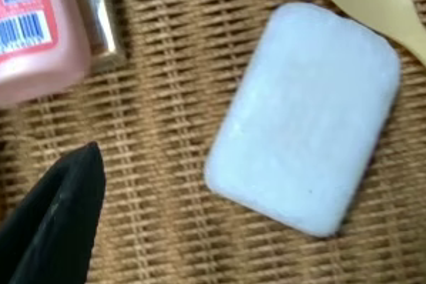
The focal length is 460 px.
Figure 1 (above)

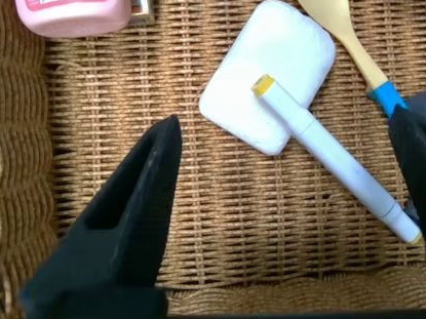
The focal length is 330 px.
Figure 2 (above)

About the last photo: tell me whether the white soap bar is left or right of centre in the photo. Right.
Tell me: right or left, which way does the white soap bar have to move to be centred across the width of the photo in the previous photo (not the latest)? Left.
